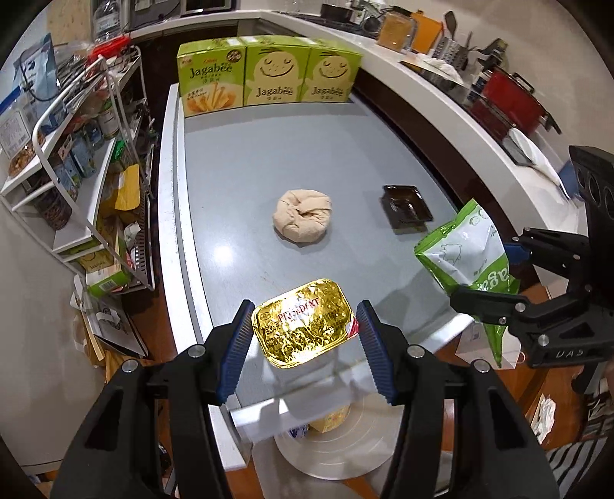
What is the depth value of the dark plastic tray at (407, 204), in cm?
about 26.6cm
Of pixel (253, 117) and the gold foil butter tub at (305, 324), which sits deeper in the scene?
pixel (253, 117)
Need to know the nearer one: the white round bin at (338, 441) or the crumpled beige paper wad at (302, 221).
the crumpled beige paper wad
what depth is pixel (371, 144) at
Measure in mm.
about 339mm
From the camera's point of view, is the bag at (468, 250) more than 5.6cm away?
yes
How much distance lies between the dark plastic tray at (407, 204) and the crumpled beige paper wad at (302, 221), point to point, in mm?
about 141mm
